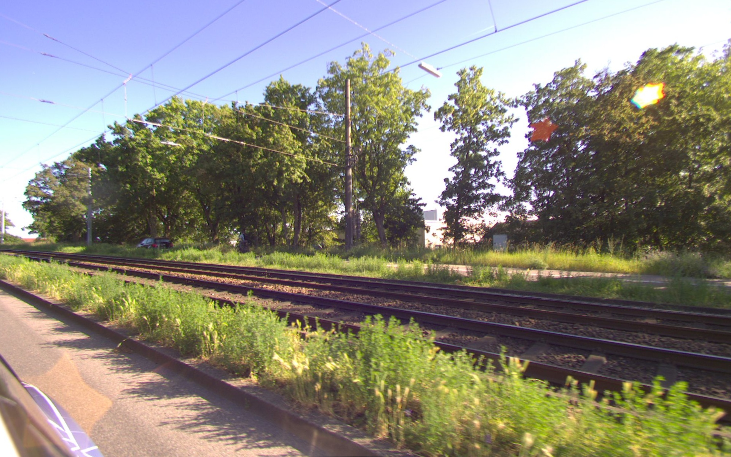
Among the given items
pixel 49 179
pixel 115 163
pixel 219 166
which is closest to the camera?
pixel 219 166

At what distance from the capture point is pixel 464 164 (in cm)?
2538

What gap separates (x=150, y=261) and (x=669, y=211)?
27368 mm

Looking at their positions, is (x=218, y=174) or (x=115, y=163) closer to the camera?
(x=218, y=174)

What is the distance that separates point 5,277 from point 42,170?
56.4m

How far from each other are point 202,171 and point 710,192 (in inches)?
1094

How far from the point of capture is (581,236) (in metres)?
21.2

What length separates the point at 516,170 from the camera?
27192 mm

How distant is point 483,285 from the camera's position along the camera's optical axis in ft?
32.0

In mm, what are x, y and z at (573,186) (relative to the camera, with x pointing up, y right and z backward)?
(2355, 12625, -22436)

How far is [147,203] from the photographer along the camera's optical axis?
41931 millimetres

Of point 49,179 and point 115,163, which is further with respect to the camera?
point 49,179

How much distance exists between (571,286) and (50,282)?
1302cm

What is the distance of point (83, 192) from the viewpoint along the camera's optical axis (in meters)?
56.6

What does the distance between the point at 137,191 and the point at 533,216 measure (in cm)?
3640

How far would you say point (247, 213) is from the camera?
29.4 m

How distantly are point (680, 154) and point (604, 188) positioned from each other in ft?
11.7

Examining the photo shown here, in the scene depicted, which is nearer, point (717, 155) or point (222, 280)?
point (222, 280)

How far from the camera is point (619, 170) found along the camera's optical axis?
21.6 metres

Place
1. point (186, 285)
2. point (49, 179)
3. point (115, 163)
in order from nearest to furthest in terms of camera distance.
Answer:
point (186, 285), point (115, 163), point (49, 179)

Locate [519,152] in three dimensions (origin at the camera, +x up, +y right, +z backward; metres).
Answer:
(5.93, 13.10, -31.09)

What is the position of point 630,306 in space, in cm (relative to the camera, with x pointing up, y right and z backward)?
(-143, 503, -705)

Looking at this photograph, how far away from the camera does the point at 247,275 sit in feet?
41.2
